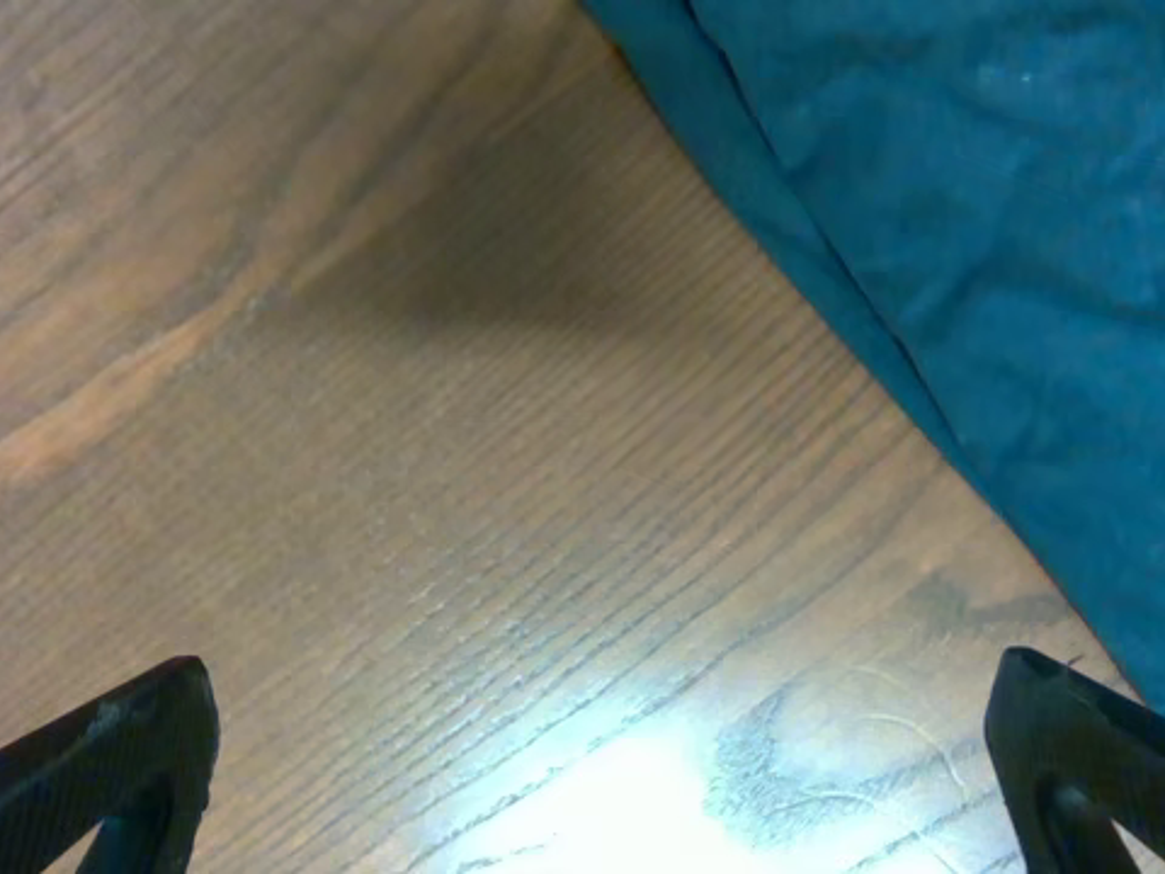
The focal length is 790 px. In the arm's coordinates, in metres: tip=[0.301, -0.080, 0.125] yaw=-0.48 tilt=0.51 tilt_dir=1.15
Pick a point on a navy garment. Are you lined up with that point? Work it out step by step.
Navy garment: pixel (1052, 183)
Spot straight below the gripper: (610, 589)
Error right in the picture: about 0.128 m
Error up in the picture: about 0.120 m
Picture right, in the arm's axes = (cos(yaw), sin(yaw)) = (cos(-0.48), sin(-0.48)) = (0.887, -0.462)
Picture up, in the arm's axes = (-sin(yaw), cos(yaw)) = (0.462, 0.887)
Move = error right * picture right + error up * picture up = 0.128 * (0.887, -0.462) + 0.120 * (0.462, 0.887) = (0.169, 0.047) m
New position = tip + move = (0.301, -0.080) + (0.169, 0.047) = (0.470, -0.033) m
Distance to move = sqrt(0.169^2 + 0.047^2) = 0.175 m
Lined up (within 0.02 m)? 0.175 >= 0.02, so no
